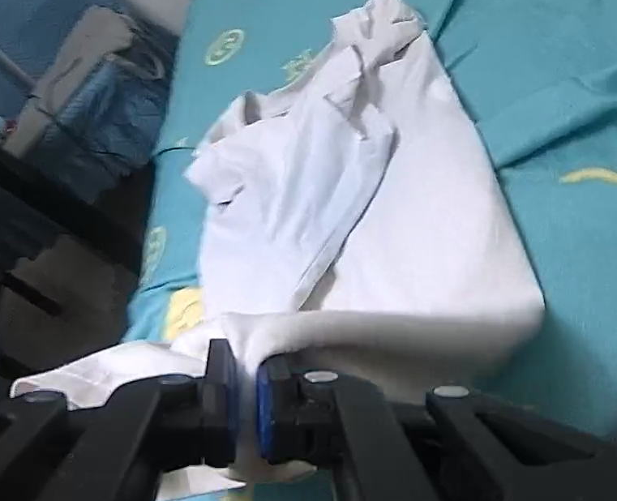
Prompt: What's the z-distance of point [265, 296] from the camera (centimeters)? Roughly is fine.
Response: 49 centimetres

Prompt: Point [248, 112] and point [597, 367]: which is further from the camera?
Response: point [248, 112]

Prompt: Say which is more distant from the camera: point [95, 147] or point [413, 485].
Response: point [95, 147]

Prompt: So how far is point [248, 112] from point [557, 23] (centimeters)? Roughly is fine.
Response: 35 centimetres

